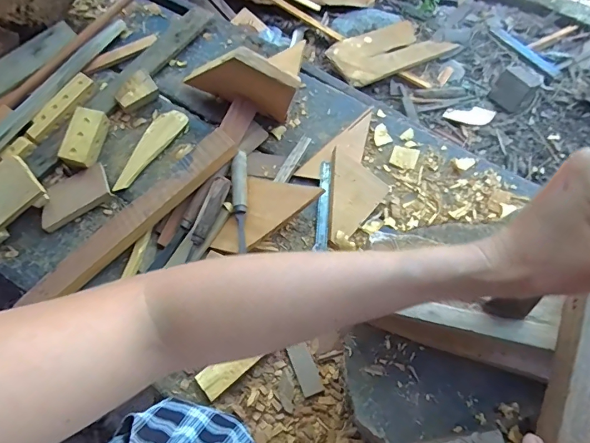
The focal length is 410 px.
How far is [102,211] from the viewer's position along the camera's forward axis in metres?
0.765

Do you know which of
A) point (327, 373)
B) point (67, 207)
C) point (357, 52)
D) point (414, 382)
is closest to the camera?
point (414, 382)

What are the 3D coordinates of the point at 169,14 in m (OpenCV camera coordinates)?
(-0.277, -0.457, 0.908)

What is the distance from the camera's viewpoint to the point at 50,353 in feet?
0.651

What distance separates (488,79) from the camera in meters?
1.447

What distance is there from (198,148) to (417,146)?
0.414m

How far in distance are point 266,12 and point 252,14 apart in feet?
0.211

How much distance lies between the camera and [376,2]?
1543 millimetres

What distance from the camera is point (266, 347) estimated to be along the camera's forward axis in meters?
0.266

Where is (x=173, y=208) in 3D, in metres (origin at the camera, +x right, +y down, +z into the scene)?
(-0.213, -0.023, 0.722)

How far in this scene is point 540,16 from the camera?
59.99 inches

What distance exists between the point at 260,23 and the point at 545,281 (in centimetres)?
158.3

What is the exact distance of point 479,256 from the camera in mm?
251

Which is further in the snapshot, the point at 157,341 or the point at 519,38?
the point at 519,38

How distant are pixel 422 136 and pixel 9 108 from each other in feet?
2.633

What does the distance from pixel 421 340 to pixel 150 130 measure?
62.6cm

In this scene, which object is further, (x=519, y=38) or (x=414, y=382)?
(x=519, y=38)

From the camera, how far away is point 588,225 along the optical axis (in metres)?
0.218

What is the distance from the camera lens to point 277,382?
2.136 feet

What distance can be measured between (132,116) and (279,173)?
1.074 feet

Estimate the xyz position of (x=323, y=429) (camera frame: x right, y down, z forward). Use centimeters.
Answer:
(4.3, 31.8, 62.7)

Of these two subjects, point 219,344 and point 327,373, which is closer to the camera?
point 219,344

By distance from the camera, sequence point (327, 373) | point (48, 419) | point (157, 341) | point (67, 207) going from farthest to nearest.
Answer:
point (67, 207) > point (327, 373) > point (157, 341) > point (48, 419)
